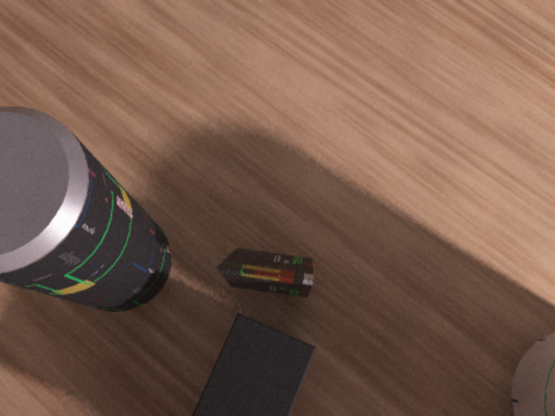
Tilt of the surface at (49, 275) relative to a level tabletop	90°
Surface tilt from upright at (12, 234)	90°
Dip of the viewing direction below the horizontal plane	74°
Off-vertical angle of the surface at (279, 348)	90°
